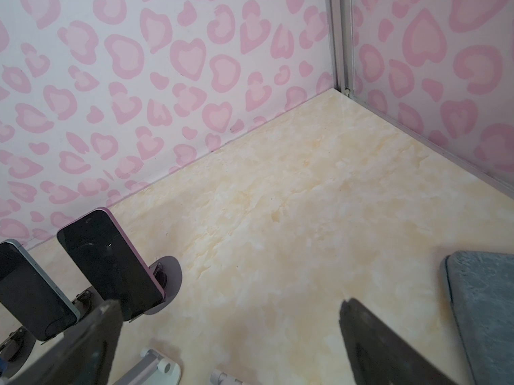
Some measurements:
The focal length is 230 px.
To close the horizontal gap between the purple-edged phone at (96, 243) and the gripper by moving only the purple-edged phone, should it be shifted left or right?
Right

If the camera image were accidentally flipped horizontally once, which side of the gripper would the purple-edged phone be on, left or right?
Right

